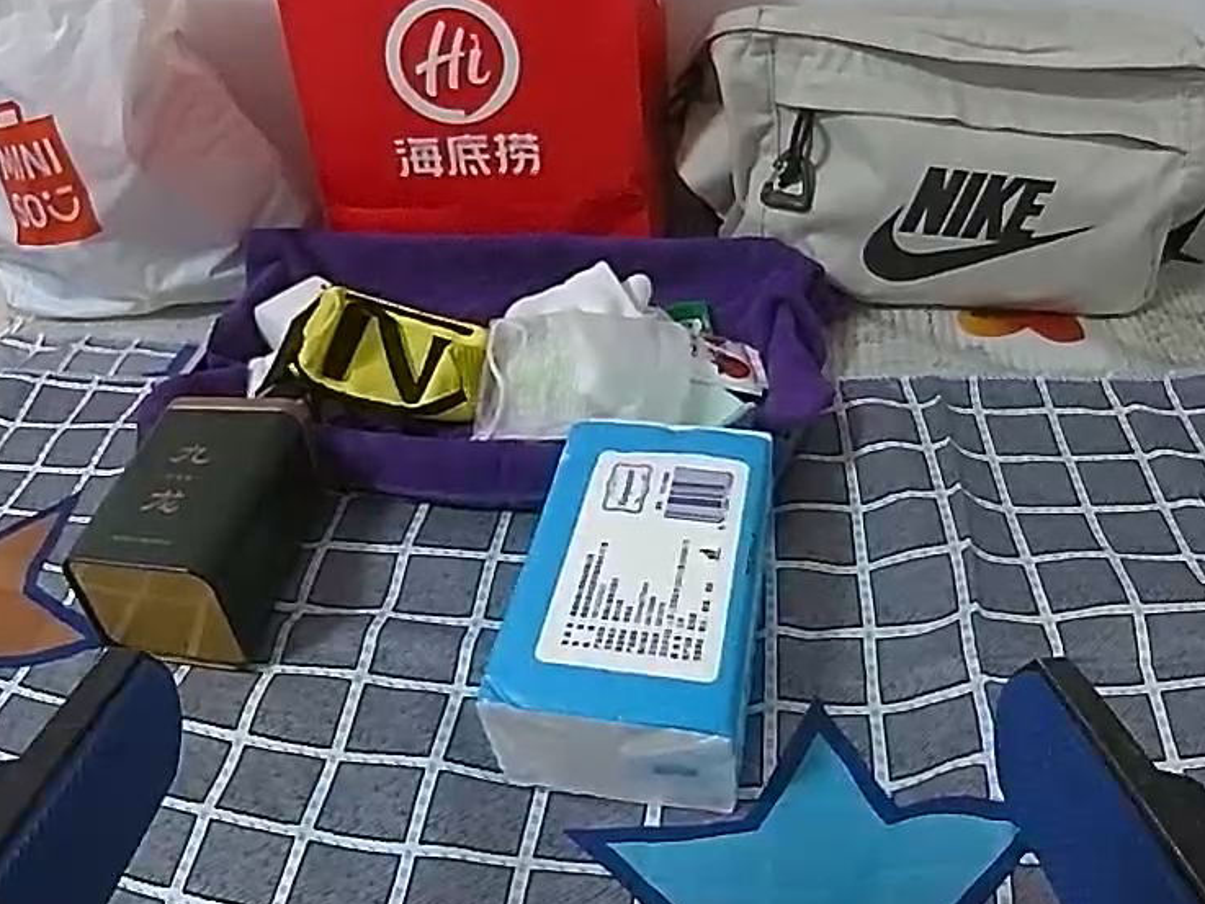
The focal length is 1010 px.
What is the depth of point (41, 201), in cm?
58.7
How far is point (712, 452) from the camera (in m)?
0.421
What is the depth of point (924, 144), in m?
0.558
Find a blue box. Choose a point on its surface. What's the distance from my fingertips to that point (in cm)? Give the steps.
Where the fingertips would meet: pixel (598, 655), depth: about 12.9 cm
Blue box: pixel (618, 669), depth: about 33.5 cm
Ahead = object depth - fingertip depth = 33.5 - 12.9 = 20.6 cm
Right of the fingertips: about 0.9 cm
Down from the fingertips: about 6.3 cm
Distance = sqrt(ahead^2 + right^2 + down^2) = sqrt(20.6^2 + 0.9^2 + 6.3^2) = 21.6 cm
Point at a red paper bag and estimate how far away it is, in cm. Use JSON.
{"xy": [473, 28], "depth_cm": 57.4}
